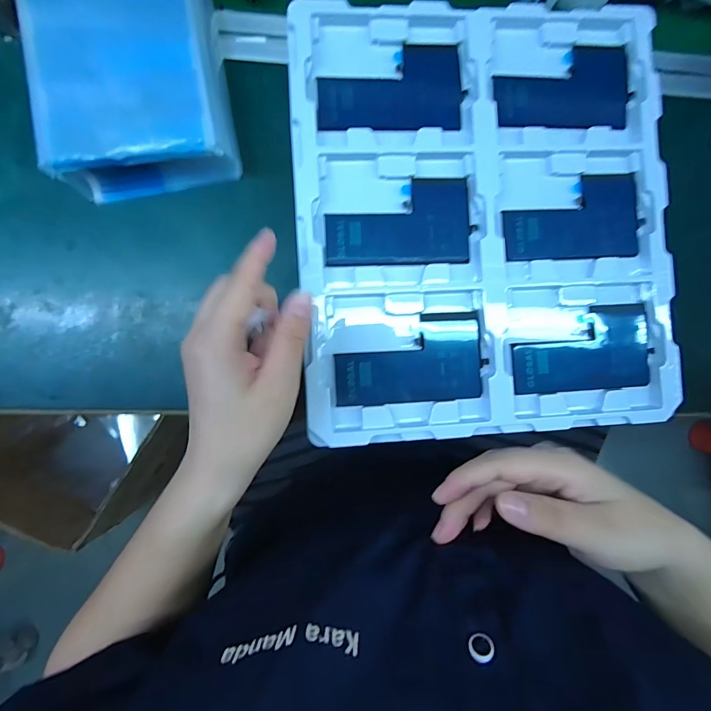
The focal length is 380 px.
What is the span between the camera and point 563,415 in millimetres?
284

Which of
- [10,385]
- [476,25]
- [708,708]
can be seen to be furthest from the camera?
[10,385]

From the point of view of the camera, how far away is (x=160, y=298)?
1.047 feet

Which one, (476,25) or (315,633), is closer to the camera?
(315,633)

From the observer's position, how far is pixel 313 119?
0.874 ft

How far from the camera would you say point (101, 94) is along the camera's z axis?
27.4 centimetres

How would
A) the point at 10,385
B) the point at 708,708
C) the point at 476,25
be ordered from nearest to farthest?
1. the point at 708,708
2. the point at 476,25
3. the point at 10,385

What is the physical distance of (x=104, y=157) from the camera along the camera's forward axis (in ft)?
0.907

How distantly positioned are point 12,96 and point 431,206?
0.343 meters

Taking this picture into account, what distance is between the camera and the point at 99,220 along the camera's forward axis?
0.316 meters

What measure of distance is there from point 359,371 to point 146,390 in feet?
0.584

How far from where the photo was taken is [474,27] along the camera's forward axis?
26.8 centimetres

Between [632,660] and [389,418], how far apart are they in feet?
0.595

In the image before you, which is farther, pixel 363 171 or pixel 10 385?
pixel 10 385

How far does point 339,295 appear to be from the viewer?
27.7cm

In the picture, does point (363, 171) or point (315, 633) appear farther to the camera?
point (363, 171)

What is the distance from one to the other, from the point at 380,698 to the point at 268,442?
0.128 metres

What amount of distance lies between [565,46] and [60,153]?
38.5 centimetres

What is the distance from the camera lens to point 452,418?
283 mm

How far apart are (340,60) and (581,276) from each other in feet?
0.799

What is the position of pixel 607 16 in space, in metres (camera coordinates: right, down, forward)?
(0.197, -0.265, 0.274)

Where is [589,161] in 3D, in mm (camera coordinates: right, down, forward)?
(183, -151, 281)

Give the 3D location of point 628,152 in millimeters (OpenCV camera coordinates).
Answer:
(215, -160, 280)
